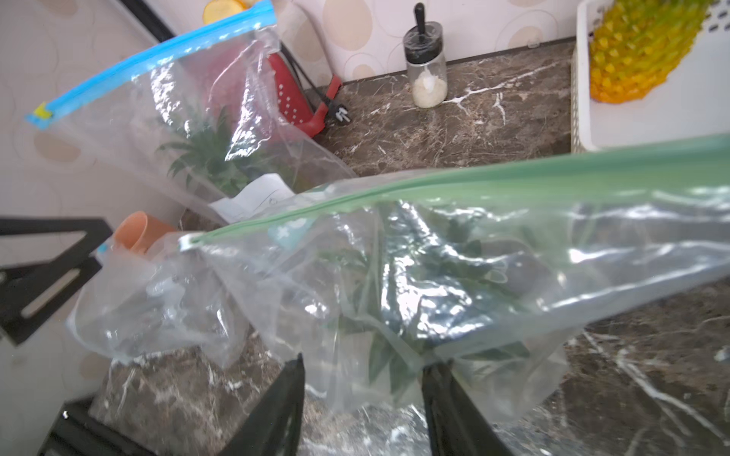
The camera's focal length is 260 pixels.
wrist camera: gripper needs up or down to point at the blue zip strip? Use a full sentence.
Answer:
To line up on the blue zip strip, the camera view shows the gripper should go up.
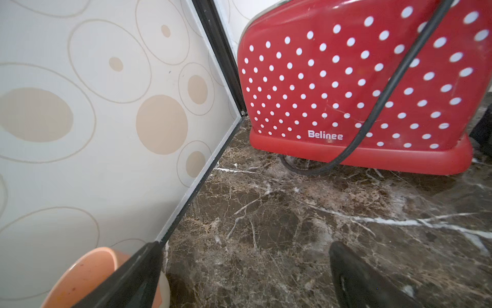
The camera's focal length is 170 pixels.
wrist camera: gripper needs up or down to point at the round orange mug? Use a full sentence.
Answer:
To line up on the round orange mug, the camera view shows the gripper should go down.
